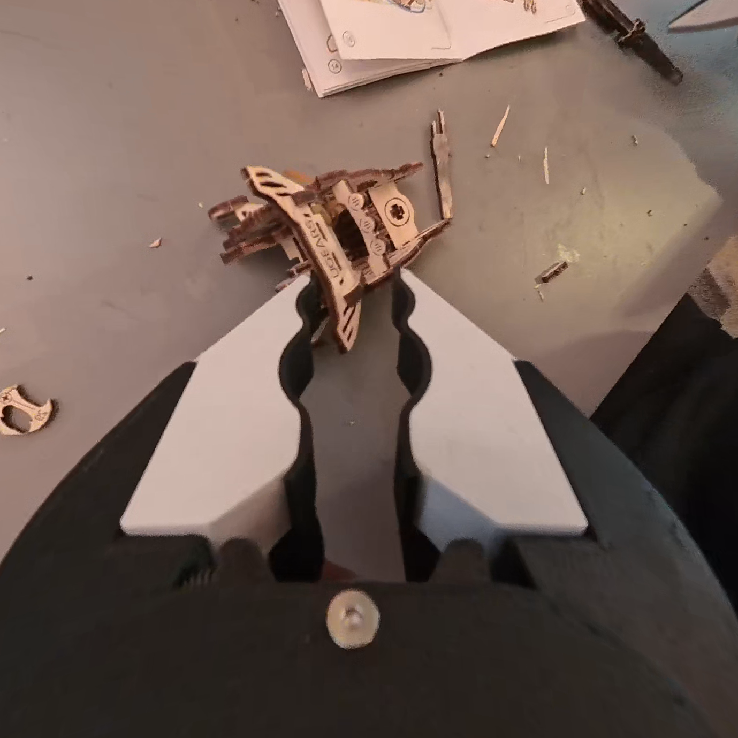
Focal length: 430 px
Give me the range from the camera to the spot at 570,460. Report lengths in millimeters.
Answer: approx. 76mm
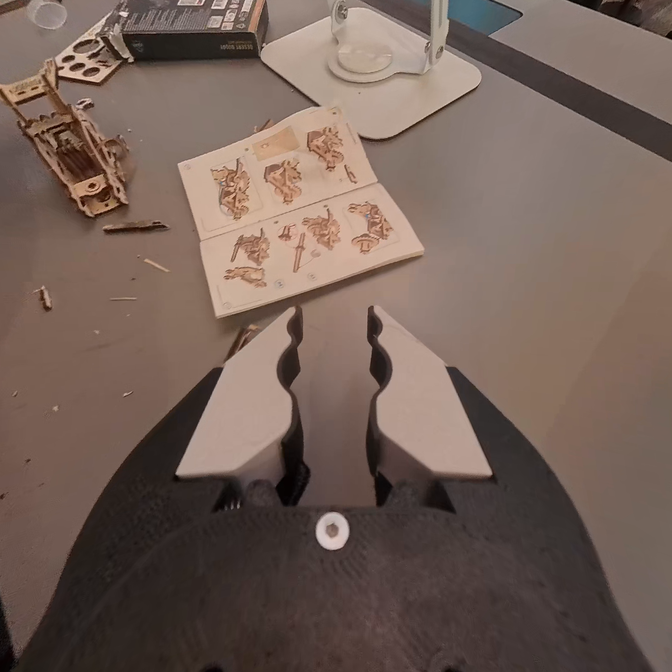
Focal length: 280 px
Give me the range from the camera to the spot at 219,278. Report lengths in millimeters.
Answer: approx. 216mm
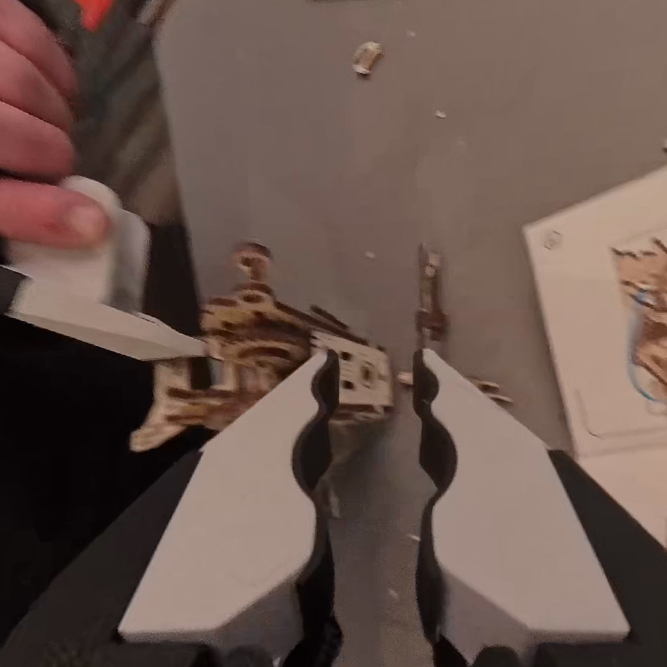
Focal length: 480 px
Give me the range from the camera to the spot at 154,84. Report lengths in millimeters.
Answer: approx. 2414mm
